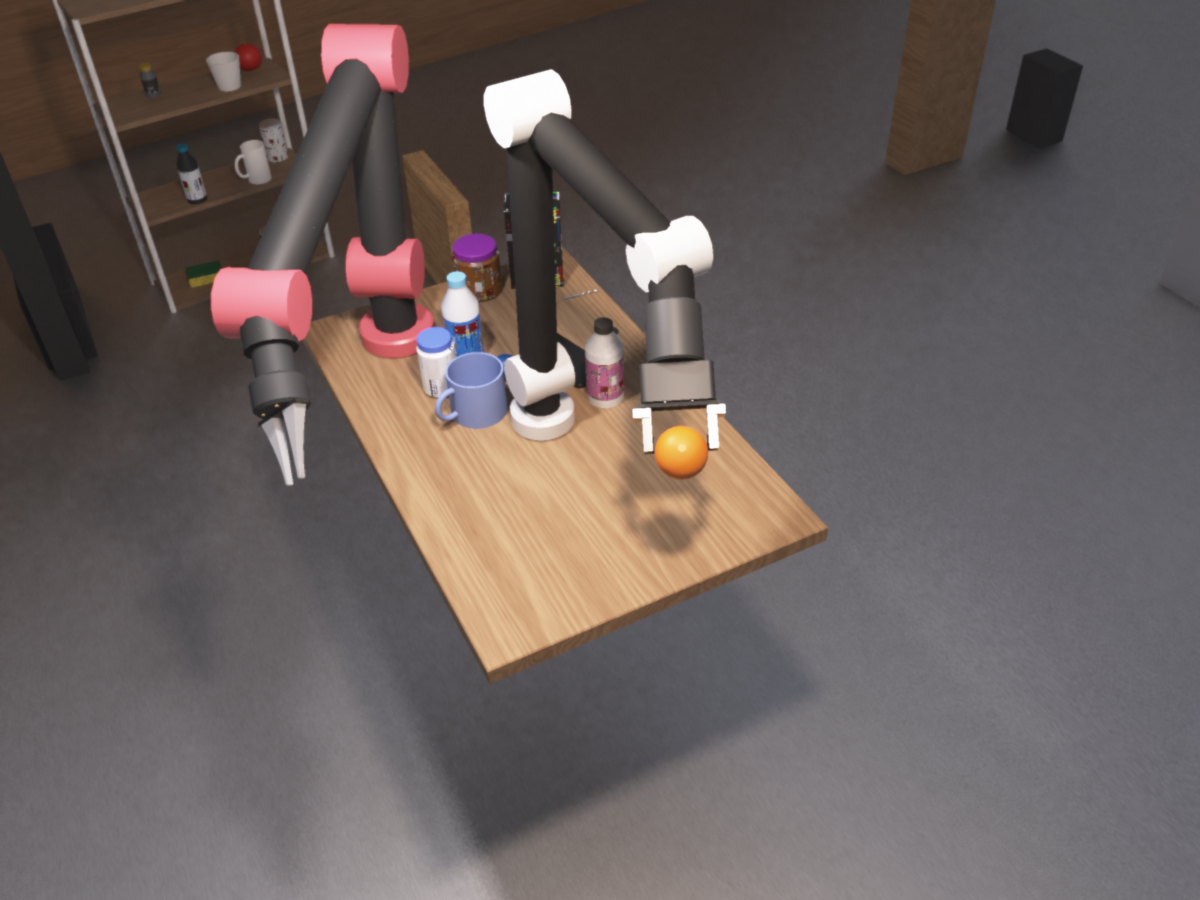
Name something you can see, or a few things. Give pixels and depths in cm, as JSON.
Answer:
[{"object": "mug", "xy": [478, 399], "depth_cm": 174.8}, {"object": "bottle", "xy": [604, 365], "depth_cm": 176.0}]

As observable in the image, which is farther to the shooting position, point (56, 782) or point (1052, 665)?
point (1052, 665)

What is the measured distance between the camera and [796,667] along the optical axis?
7.897 feet

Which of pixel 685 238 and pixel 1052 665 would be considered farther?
pixel 1052 665

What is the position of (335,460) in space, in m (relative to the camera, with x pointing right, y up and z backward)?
(-0.696, -0.028, -2.939)

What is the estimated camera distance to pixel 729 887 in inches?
80.51

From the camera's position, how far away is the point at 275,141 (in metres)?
3.469

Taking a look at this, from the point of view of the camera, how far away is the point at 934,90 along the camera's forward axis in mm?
3809

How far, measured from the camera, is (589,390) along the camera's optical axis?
1811mm

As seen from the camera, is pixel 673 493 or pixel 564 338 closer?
pixel 673 493

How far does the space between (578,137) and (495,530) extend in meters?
0.567

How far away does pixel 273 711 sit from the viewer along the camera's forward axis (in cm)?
235.6

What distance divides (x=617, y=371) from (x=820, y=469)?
122.7 cm

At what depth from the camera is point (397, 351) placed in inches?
75.56

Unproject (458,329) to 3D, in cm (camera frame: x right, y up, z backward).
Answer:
(-23.3, 19.9, -184.2)

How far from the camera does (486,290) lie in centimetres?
203.5

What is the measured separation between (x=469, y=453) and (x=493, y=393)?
10.2 cm

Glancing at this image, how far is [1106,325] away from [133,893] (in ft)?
9.557
